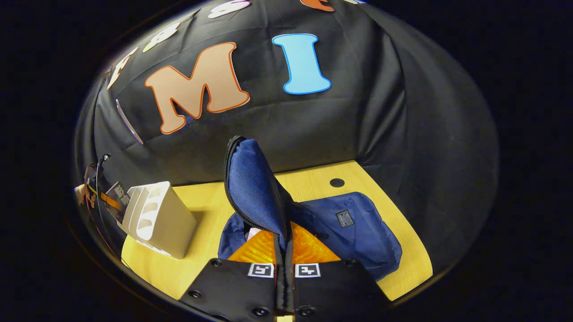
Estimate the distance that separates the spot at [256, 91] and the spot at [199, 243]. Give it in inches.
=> 23.0 inches
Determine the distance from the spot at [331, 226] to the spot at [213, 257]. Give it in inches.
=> 13.4 inches
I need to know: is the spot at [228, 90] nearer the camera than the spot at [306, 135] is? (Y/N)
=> Y
